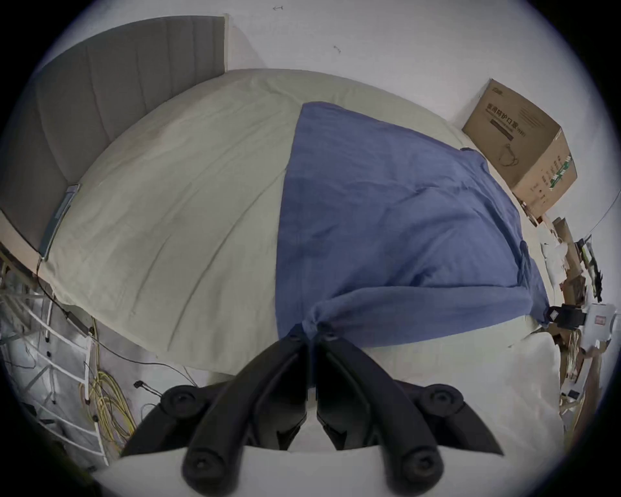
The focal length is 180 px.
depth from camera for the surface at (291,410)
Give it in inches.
2.7 in

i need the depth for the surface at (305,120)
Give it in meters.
0.286 m

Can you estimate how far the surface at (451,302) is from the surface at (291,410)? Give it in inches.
7.1 in

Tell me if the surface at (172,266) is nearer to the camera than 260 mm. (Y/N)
Y

